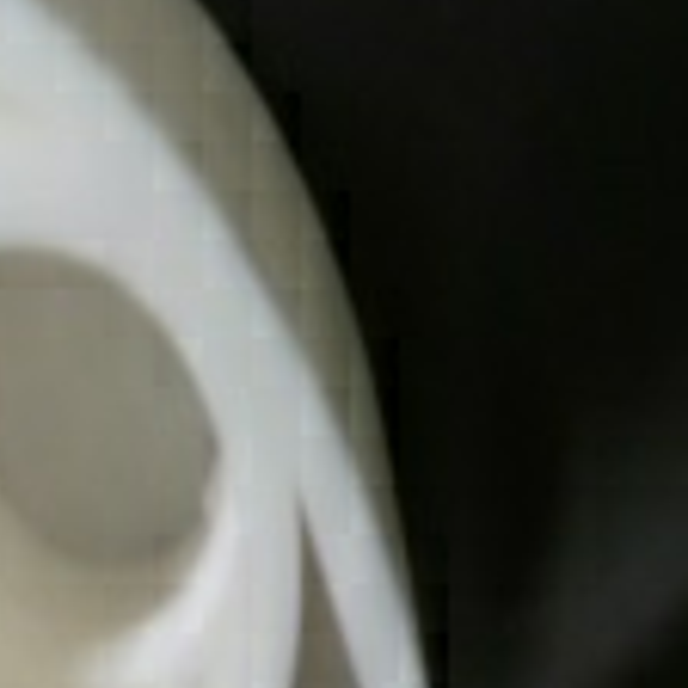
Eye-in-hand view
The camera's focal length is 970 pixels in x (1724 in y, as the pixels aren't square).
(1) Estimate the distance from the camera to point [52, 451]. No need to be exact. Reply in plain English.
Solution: 8 cm or so.
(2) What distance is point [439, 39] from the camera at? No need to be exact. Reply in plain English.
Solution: Close to 9 cm.
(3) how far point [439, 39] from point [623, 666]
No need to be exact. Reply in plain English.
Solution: Roughly 4 cm.
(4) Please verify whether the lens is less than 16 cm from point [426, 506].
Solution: Yes
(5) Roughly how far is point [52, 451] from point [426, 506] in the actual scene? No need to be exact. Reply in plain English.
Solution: I get 3 cm.
